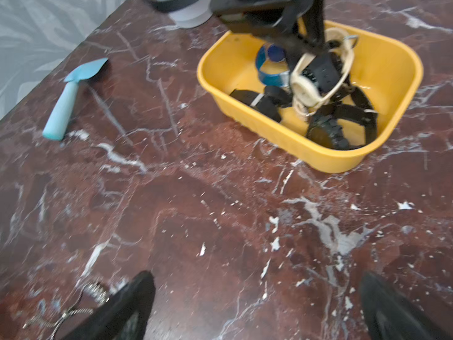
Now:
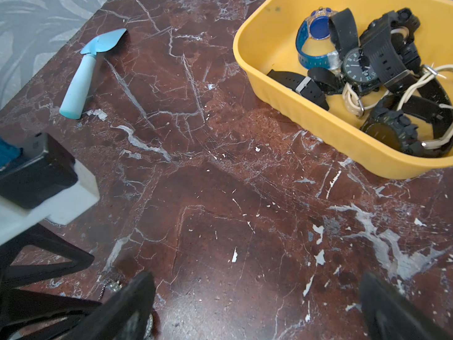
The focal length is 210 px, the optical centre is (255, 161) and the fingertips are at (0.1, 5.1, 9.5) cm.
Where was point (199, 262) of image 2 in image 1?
[171, 259]
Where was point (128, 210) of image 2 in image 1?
[107, 218]
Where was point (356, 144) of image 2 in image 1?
[296, 145]
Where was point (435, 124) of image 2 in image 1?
[366, 126]
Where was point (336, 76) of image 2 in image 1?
[286, 91]
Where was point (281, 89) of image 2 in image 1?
[239, 106]
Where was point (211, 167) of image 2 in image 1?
[183, 175]
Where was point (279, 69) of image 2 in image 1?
[240, 88]
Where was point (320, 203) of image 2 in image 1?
[276, 198]
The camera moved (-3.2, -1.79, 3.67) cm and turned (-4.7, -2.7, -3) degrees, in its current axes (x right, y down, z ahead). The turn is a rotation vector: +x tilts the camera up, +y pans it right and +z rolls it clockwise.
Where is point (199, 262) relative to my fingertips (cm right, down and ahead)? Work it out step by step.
In image 1: (171, 259)
Lens distortion: small
Without the rotation = (171, 259) rotated by (4.7, 2.7, 3) degrees = (180, 233)
Parallax in y = 233 − 262 = -29 px
Pixels from centre = 233 − 161 = 72 px
Depth = (focal length × move down − pixels from centre × move ahead) ÷ parallax = (210 × (-1.79) − 72 × 3.67) ÷ (-29) = (-375.9 − 264.24) ÷ (-29) = -640.14 ÷ (-29) = 22.1 cm
Right of the camera ≈ -5.8 cm
Down from the camera ≈ 10.0 cm
From the fingertips = (right, down, depth) − fingertips = (-5.8, 10.0, 22.1) − (0.1, 5.1, 9.5) = (-5.9, 4.9, 12.6) cm
If I closed now, would that point be between the fingertips? no
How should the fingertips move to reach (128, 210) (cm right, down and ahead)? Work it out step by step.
In image 1: (107, 218)
Lens distortion: small
Without the rotation = (107, 218) rotated by (4.7, 2.7, 3) degrees = (121, 191)
Parallax in y = 191 − 210 = -19 px
Pixels from centre = 191 − 161 = 30 px
Depth = (focal length × move down − pixels from centre × move ahead) ÷ parallax = (210 × (-1.79) − 30 × 3.67) ÷ (-19) = (-375.9 − 110.1) ÷ (-19) = -486 ÷ (-19) = 25.6 cm
Right of the camera ≈ -15.5 cm
Down from the camera ≈ 5.6 cm
From the fingertips = (right, down, depth) − fingertips = (-15.5, 5.6, 25.6) − (0.1, 5.1, 9.5) = (-15.6, 0.5, 16.1) cm
If I closed now, would that point be between the fingertips? no
